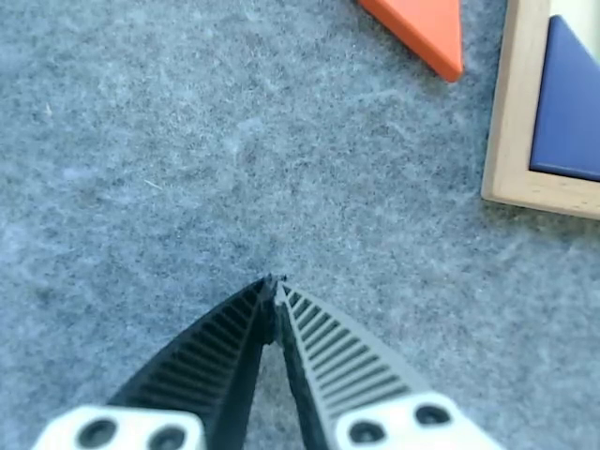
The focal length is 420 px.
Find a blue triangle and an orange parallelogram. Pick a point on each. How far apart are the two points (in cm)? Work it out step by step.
Blue triangle: at (565, 149), depth: about 12.2 cm
Orange parallelogram: at (426, 23), depth: about 12.4 cm
Offset in the image plane: about 5.4 cm
Depth offset = 12.4 - 12.2 = 0.2 cm
Straight-line distance = sqrt(offset in the image plane^2 + depth offset^2) = sqrt(5.4^2 + 0.2^2) = 5.4 cm
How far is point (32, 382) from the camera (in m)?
0.129
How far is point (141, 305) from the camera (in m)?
0.130
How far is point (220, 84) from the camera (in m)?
0.134
